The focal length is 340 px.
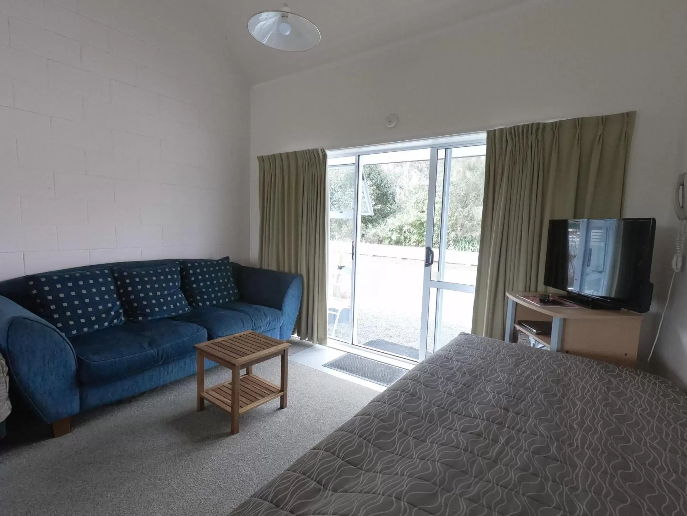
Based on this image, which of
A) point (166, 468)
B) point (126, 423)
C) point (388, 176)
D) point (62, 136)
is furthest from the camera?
point (388, 176)

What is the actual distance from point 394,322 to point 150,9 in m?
3.74

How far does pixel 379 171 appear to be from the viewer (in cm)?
346

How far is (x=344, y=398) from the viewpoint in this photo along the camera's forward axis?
2576mm

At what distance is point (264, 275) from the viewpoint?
11.8ft

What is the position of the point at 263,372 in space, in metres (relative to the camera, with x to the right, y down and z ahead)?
(-0.68, 0.98, 2.93)

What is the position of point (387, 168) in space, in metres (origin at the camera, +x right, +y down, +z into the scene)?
(0.44, -0.89, 3.41)

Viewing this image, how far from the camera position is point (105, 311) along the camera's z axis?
2510 mm

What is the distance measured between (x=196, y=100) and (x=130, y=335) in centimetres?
242

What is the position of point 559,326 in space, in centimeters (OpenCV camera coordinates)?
(122, 38, 193)

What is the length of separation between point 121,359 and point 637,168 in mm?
3425

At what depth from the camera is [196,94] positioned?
3484 millimetres

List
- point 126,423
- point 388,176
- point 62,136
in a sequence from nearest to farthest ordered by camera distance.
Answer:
point 126,423 → point 62,136 → point 388,176

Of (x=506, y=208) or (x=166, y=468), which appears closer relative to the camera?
(x=166, y=468)

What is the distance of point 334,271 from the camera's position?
3826mm

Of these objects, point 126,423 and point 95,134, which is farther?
point 95,134

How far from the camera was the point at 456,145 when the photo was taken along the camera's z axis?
9.46ft

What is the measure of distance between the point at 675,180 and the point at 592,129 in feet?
1.78

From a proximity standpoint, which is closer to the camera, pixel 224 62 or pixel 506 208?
pixel 506 208

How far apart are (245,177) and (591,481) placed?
3.97 m

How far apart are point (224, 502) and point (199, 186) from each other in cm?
294

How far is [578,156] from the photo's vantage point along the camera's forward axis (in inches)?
88.1

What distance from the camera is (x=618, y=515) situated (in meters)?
0.80
